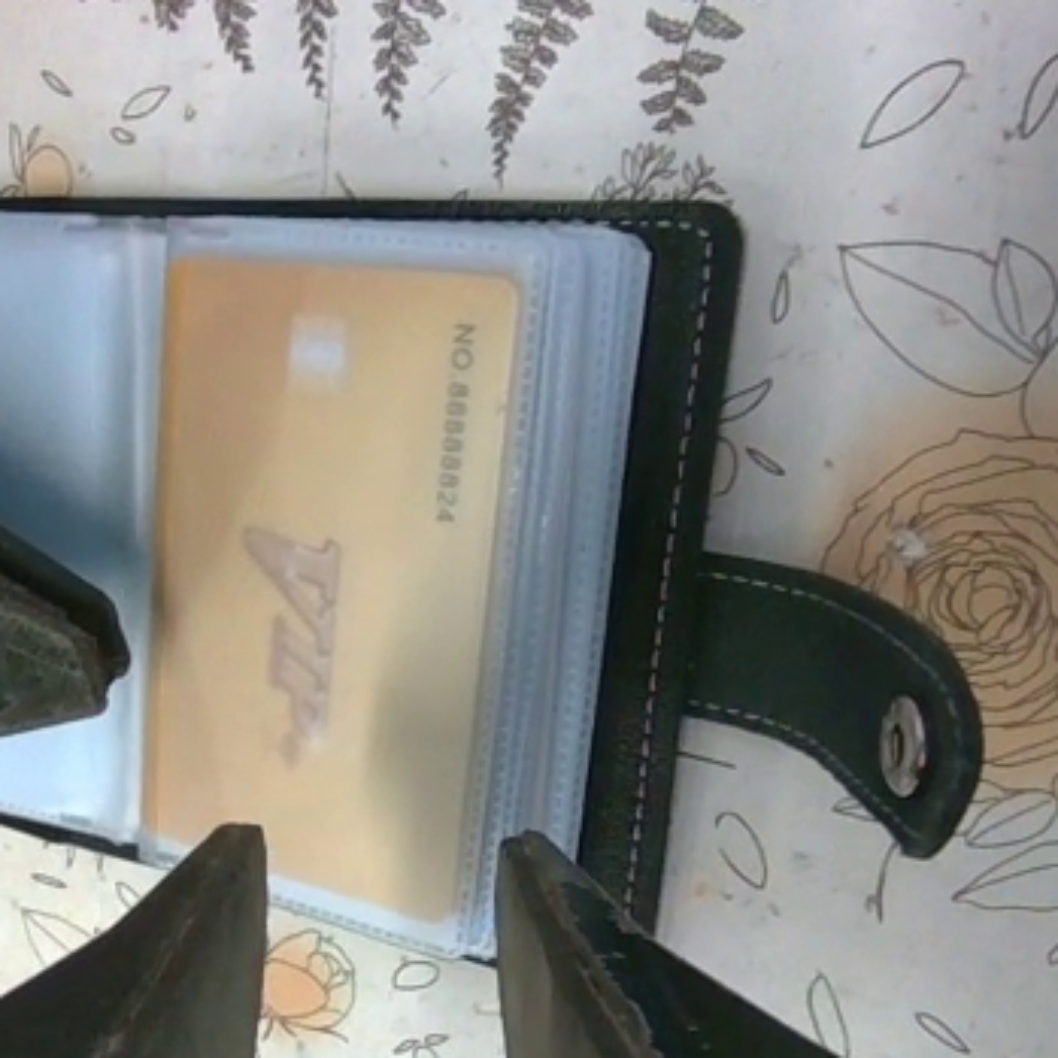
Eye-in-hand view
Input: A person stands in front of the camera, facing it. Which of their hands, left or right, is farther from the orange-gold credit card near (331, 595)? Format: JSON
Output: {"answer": "left"}
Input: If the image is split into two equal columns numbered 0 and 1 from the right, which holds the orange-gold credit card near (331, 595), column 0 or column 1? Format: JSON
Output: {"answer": "column 1"}
